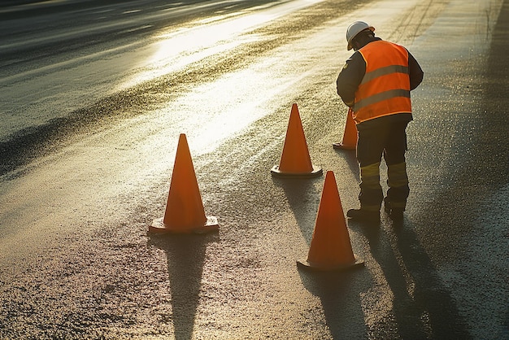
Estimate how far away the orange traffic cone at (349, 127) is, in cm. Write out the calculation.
Edges: (351, 109), (333, 148)
Physical size ~ 40.3 cm
Size in pixels = sqrt((351 - 333)**2 + (148 - 109)**2) = 43 px
Focal length ~ 1580 px
Distance = focal length * physical size / size in pixels = 1580 * 40.3 / 43 = 1480.8 cm
